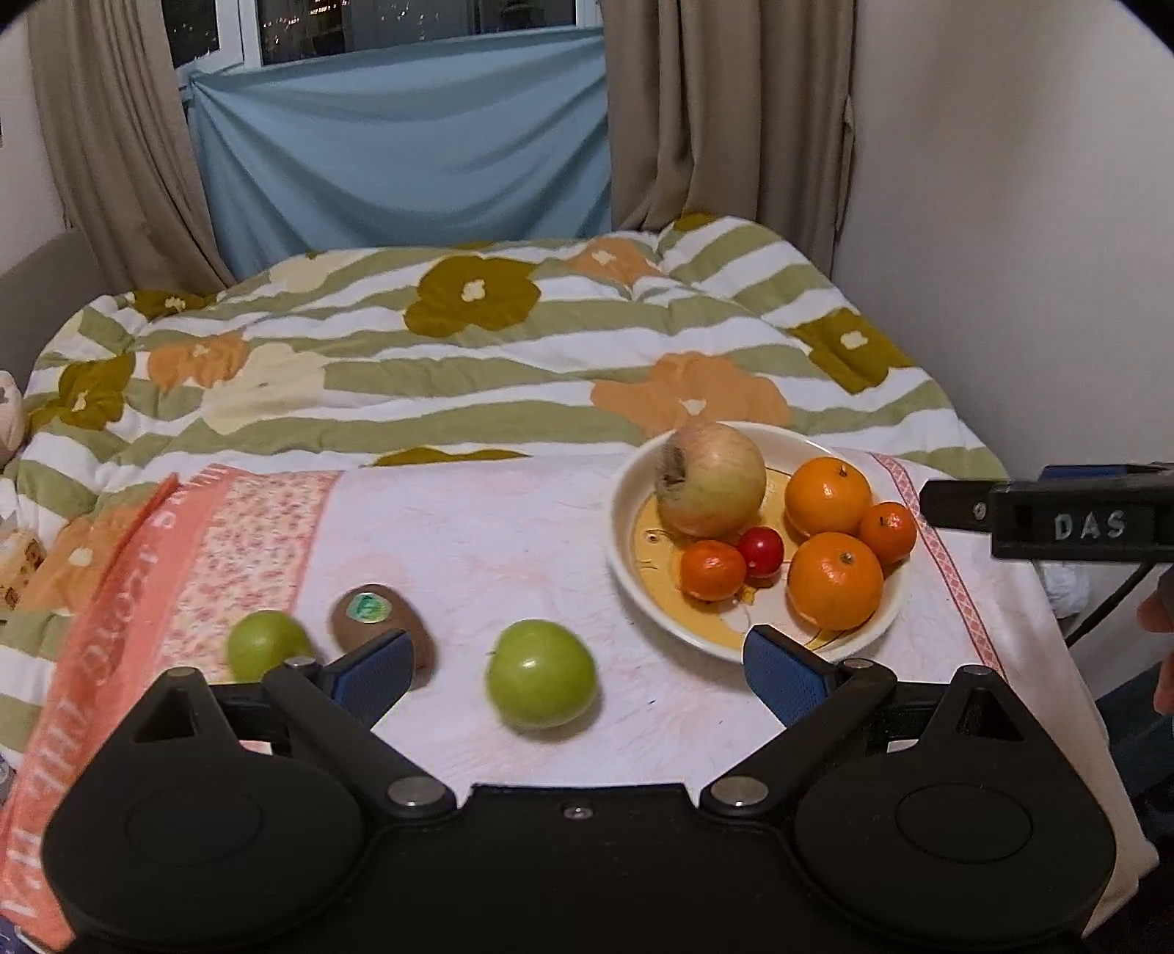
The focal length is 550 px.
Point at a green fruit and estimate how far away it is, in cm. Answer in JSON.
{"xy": [541, 674], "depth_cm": 24.9}
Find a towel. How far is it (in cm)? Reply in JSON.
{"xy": [478, 543], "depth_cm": 36.2}
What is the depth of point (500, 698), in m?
0.252
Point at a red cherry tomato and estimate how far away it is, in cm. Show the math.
Pixel: (760, 549)
Endpoints: (753, 526), (771, 579)
Size in pixels = √((771 − 753)² + (579 − 526)²) = 56 px
Real size ≈ 3.4 cm
Distance = focal length × real size / size in pixels = 550 × 3.4 / 56 = 33.4 cm
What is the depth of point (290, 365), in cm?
84.8
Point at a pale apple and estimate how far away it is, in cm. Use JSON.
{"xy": [710, 479], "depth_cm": 31.0}
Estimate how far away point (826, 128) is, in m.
1.041
